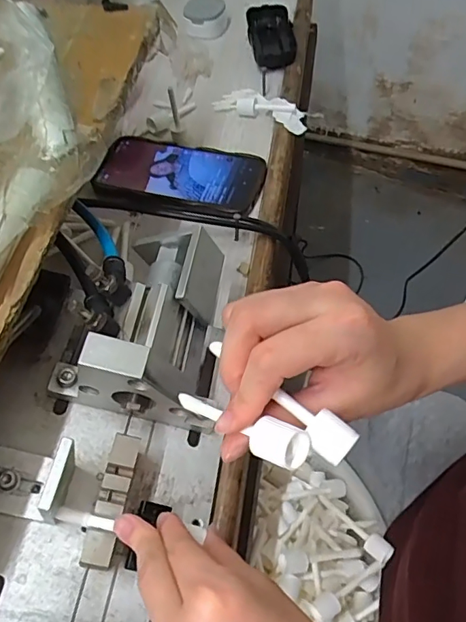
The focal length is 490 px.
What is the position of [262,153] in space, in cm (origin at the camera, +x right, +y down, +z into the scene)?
(3.0, -16.3, 51.3)

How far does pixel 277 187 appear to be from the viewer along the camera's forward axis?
48.2cm

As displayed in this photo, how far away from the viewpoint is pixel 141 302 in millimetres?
310

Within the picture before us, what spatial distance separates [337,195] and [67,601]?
1.399 m

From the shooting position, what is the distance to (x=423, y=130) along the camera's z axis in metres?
1.443

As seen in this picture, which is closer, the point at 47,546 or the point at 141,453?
the point at 47,546

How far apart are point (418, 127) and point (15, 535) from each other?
4.882 ft

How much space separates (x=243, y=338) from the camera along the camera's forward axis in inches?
8.66

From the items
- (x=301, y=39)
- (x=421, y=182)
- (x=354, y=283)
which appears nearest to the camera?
(x=301, y=39)

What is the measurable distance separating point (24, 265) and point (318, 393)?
175 millimetres

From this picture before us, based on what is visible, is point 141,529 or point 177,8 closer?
point 141,529

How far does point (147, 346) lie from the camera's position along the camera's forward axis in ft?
0.938

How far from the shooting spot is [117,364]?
0.897ft

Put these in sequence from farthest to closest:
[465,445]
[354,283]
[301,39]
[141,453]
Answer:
[354,283], [301,39], [465,445], [141,453]

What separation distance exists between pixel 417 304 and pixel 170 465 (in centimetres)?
121.5

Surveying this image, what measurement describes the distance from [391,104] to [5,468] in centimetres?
143.8

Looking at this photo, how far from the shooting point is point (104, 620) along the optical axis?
10.76 inches

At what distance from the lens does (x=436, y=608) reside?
28.3 cm

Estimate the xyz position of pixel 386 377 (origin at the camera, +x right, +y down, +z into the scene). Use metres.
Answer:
(0.072, 0.031, 0.233)

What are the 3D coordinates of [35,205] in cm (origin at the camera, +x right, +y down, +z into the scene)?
(-11.4, -6.1, 28.6)

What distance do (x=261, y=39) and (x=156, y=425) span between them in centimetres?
54.8

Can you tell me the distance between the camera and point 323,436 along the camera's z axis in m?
0.221

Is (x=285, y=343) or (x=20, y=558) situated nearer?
(x=285, y=343)
